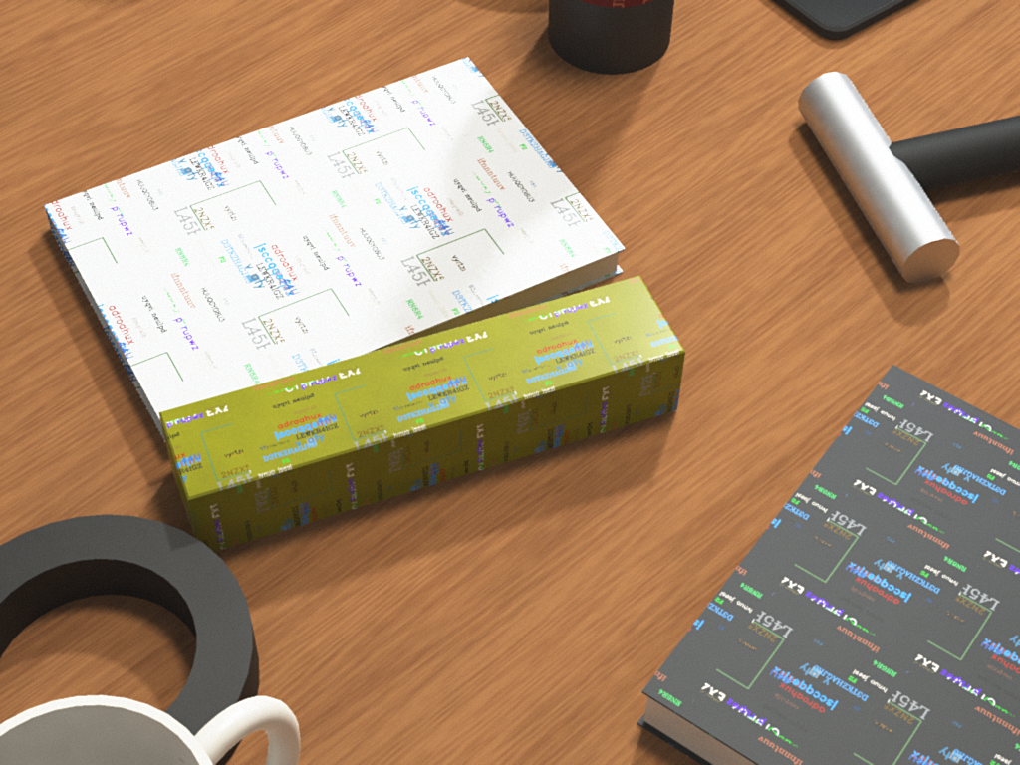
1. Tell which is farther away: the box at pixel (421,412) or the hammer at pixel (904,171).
the hammer
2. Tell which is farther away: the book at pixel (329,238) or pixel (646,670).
the book at pixel (329,238)
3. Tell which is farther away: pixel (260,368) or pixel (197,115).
pixel (197,115)
